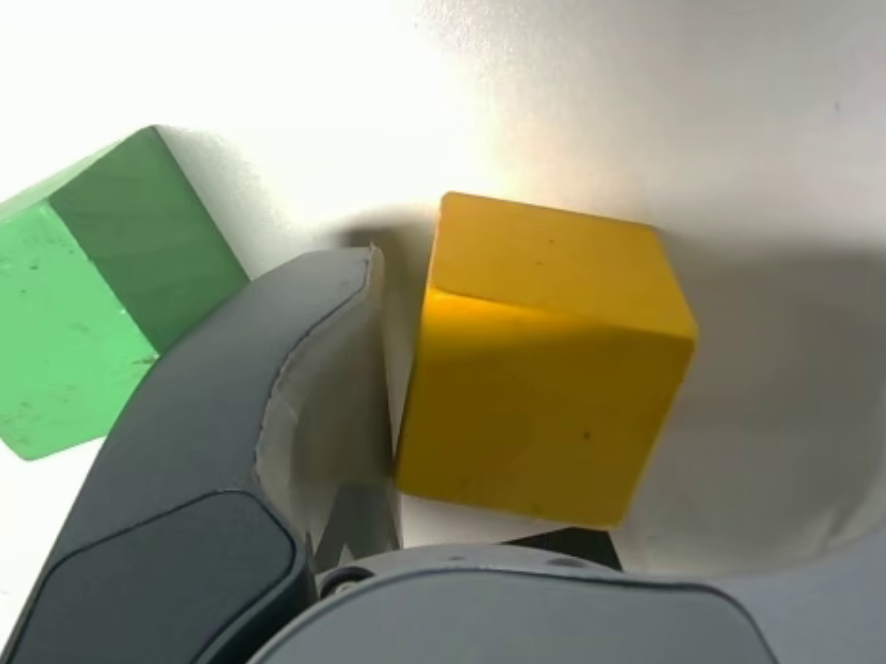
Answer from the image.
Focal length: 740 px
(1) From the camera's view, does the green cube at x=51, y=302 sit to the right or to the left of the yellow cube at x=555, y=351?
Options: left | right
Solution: left
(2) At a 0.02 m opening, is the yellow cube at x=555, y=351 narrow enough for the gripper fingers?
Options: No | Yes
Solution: No
